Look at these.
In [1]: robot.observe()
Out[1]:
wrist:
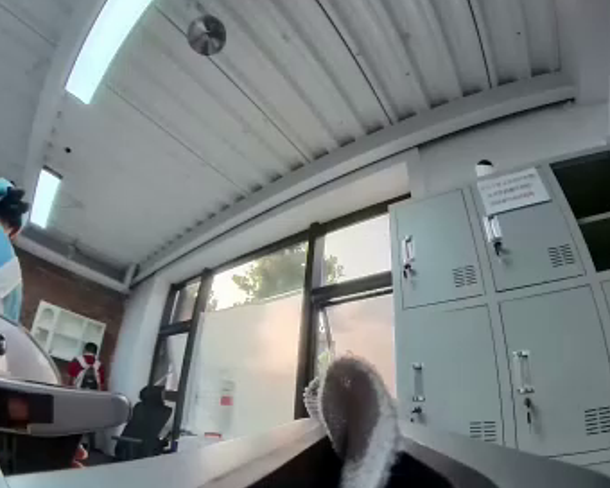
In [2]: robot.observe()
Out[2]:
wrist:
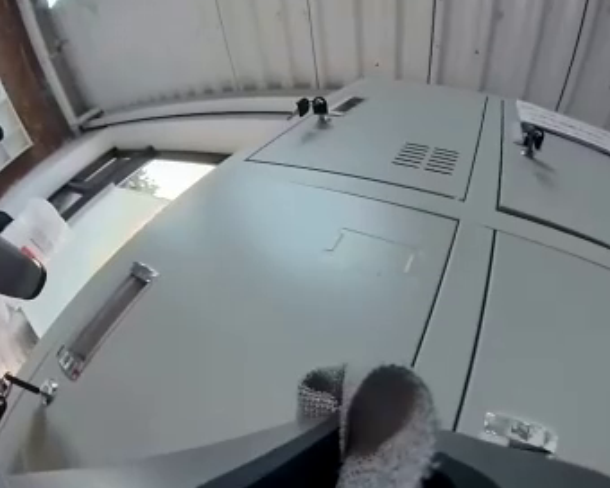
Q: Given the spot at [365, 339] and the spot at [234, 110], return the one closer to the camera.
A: the spot at [365, 339]
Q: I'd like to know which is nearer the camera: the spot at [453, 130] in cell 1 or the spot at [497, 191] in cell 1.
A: the spot at [497, 191] in cell 1
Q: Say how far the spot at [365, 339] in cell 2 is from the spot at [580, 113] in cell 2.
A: about 192 centimetres
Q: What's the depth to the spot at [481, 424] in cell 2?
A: about 10 centimetres
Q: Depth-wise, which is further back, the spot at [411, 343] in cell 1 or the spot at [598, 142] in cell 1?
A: the spot at [598, 142] in cell 1
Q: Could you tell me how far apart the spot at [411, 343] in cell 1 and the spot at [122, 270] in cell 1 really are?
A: about 498 centimetres
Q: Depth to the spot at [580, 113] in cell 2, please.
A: about 101 centimetres
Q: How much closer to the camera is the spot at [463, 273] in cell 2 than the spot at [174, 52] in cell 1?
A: 145 centimetres
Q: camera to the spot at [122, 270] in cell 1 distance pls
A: about 435 centimetres
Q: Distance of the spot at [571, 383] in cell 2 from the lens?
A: about 9 centimetres
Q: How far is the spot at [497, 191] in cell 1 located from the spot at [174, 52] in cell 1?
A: about 205 centimetres
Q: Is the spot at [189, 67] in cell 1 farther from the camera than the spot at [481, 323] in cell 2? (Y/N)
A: Y
